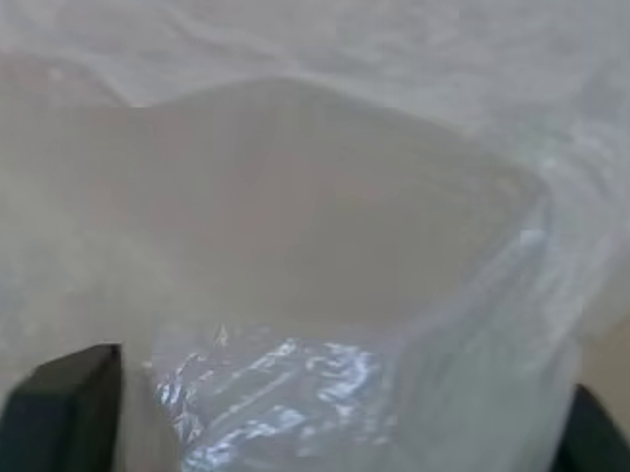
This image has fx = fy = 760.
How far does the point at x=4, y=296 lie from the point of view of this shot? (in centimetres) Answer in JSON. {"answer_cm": 11.2}
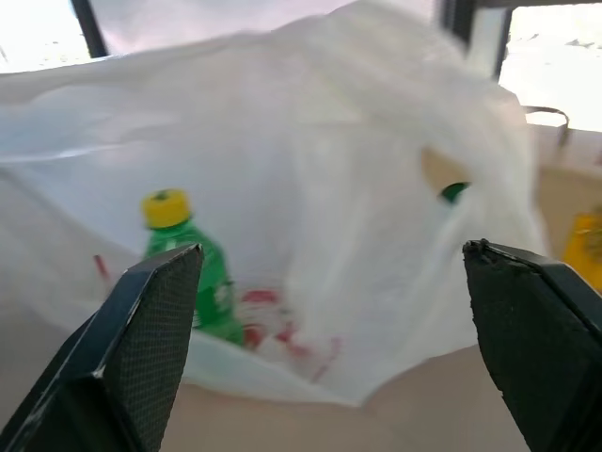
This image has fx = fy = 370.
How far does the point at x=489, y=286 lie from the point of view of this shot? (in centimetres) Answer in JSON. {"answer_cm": 8.7}
